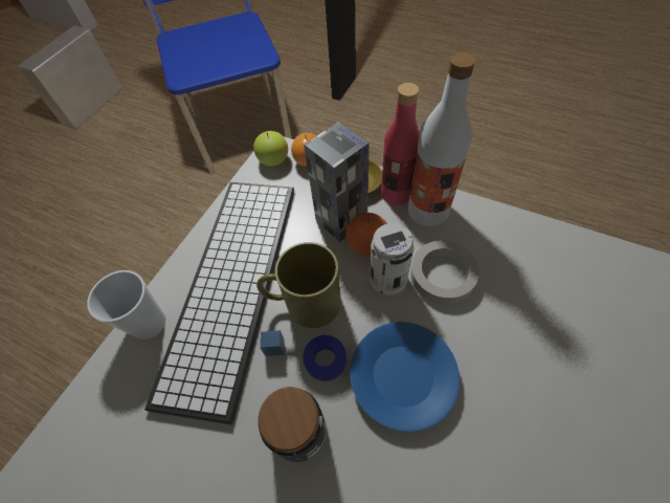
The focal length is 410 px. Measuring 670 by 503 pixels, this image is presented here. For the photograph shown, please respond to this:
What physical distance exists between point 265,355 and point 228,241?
0.729 feet

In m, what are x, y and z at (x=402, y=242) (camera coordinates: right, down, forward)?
(0.096, -0.013, 0.576)

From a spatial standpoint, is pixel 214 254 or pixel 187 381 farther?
pixel 214 254

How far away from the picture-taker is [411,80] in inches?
85.66

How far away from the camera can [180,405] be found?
57.7 centimetres

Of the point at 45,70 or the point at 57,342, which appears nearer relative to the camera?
the point at 57,342

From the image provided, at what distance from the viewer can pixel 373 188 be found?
77.9cm

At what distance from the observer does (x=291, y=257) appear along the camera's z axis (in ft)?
2.002

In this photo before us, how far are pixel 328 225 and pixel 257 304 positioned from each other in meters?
0.187

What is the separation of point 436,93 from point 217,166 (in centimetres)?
117.4

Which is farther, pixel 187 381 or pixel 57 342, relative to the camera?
pixel 57 342

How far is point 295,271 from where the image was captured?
2.128 ft

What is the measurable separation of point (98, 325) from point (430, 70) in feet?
6.594

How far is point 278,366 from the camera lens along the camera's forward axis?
0.616 metres

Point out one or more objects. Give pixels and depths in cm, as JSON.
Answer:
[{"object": "jar", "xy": [292, 424], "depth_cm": 47.6}, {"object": "mug", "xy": [307, 278], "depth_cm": 68.2}, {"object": "bottle", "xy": [443, 148], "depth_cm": 58.1}]

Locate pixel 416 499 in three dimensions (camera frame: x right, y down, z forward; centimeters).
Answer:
(10.3, 31.5, 51.6)

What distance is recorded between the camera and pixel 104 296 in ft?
1.981

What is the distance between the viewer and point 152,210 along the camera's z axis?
1790mm
